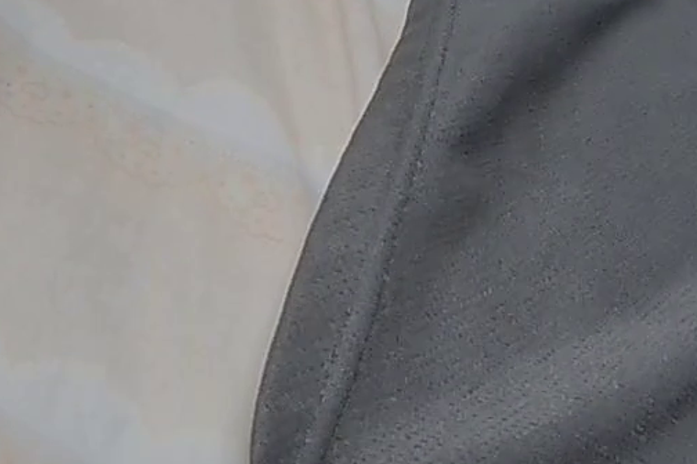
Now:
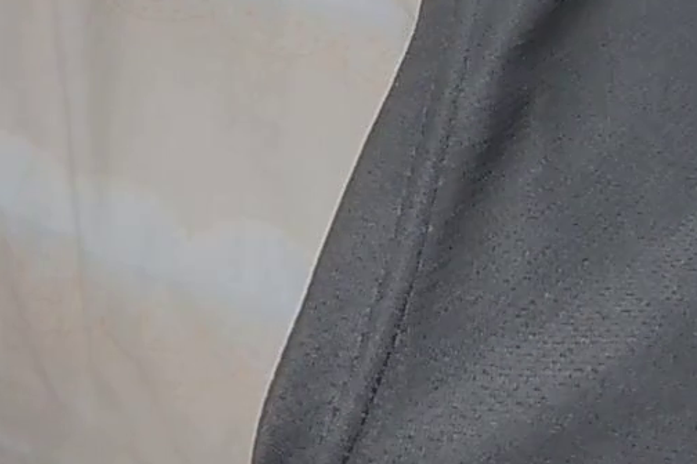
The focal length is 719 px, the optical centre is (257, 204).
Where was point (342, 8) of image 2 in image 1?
[227, 138]
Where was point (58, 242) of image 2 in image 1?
out of view
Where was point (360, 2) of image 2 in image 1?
[248, 133]
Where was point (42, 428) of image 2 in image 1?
out of view
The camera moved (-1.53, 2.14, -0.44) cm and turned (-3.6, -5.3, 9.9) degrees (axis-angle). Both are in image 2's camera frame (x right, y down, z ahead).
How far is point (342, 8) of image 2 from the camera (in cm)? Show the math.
In image 1: (227, 138)
Lens distortion: small
With the camera's turn undone = (227, 138) rotated by (3.6, 5.3, -9.9) degrees = (278, 93)
Disparity in y = 93 - 8 = 85 px
Pixels from centre = 93 - 204 = -111 px
Depth = (focal length × move down - pixels from centre × move ahead) / disparity = (719 × 2.14 - (-111) × (-0.44)) / 85 = (1538.66 - 48.84) / 85 = 1489.82 / 85 = 17.5 cm
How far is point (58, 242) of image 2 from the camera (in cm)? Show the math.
In image 1: out of view, so can't triangulate
Estimated depth ≈ 13.7 cm
